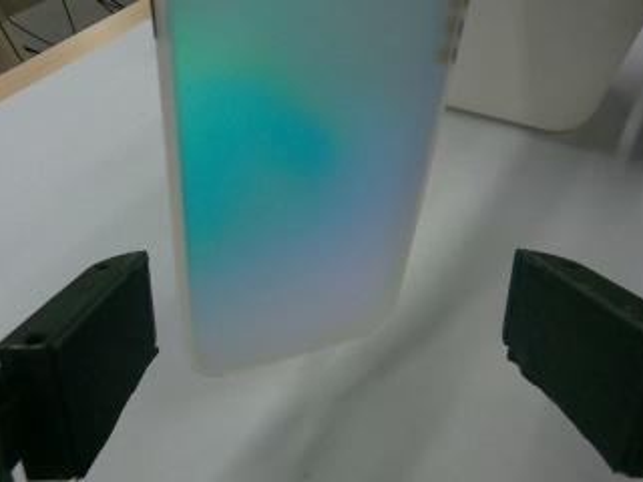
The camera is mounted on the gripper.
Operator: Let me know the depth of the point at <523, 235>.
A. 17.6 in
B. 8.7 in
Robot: B
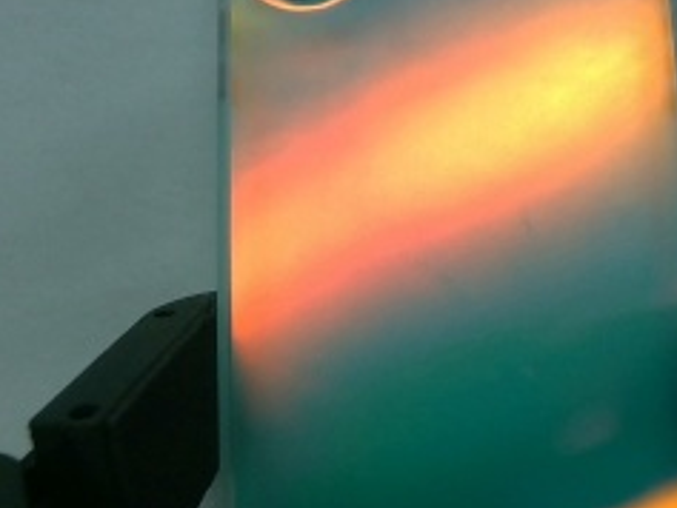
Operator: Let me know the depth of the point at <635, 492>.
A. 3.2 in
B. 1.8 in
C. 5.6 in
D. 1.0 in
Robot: A
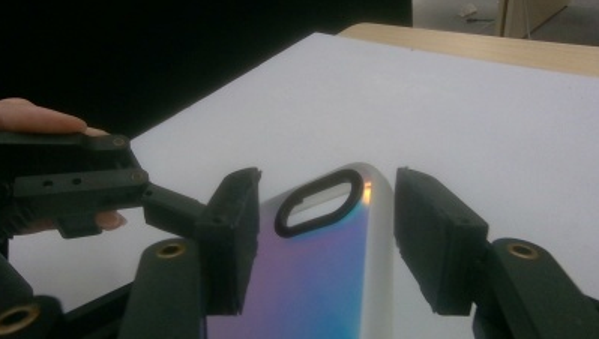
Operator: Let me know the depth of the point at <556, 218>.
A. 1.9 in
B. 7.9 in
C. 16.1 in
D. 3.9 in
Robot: B
